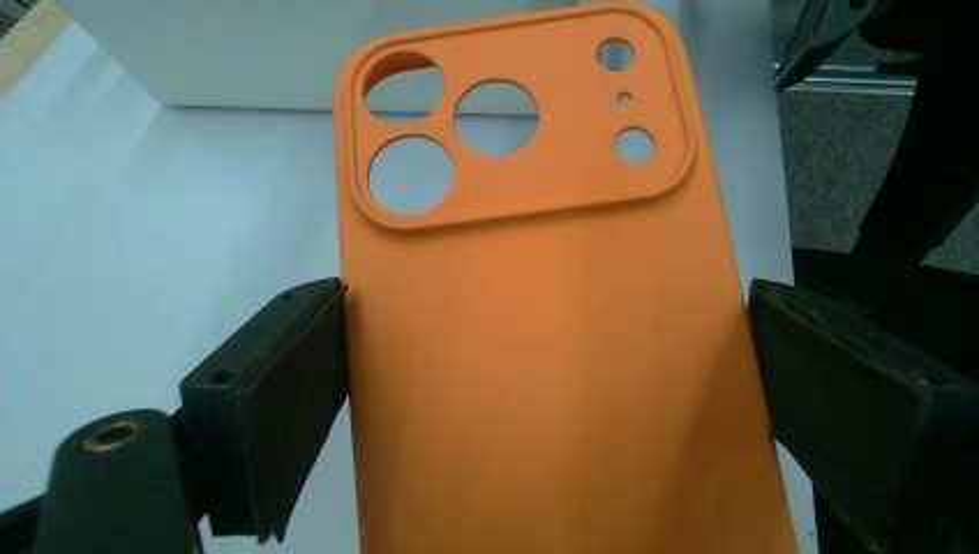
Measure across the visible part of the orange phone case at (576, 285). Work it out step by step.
True size ≈ 6.9 cm
Edge pixels: (346, 301), (738, 275)
Size in the image = √((738 - 346)² + (301 - 275)²) = 393 px
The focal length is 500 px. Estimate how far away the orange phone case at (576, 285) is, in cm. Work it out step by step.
Distance from the camera = focal length · true size / size in the image = 500 · 6.9 / 393 = 8.8 cm
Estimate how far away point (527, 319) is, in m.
0.086
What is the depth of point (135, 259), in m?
0.266
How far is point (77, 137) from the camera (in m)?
0.318
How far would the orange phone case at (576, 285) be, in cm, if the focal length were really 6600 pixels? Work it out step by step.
Distance from the camera = focal length · true size / size in the image = 6600 · 6.9 / 393 = 115.9 cm
